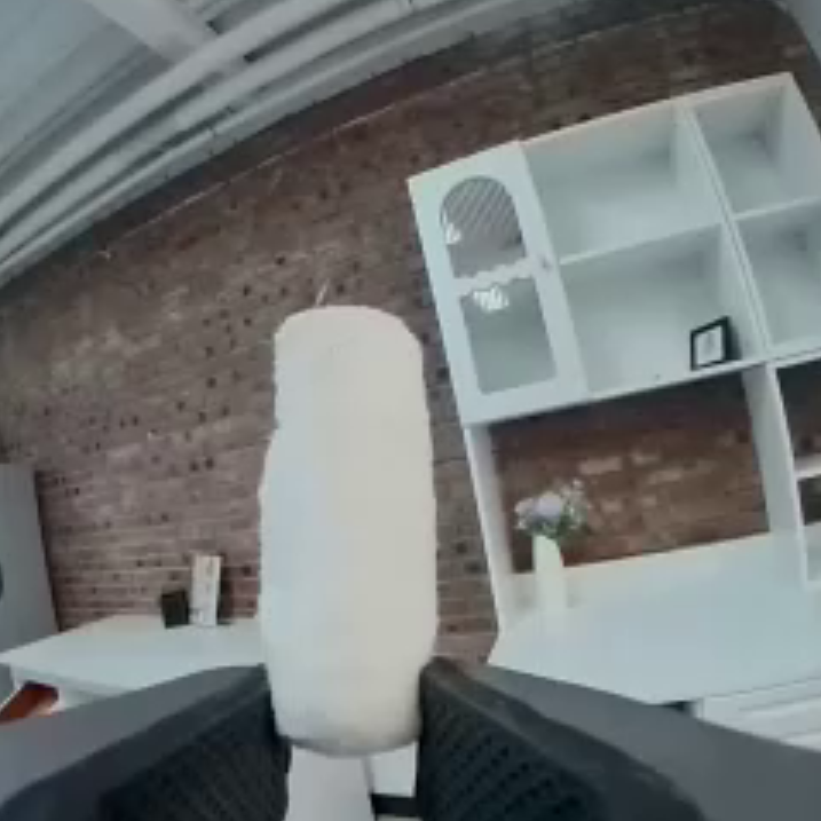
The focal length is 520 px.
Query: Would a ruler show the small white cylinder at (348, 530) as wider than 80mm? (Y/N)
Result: N
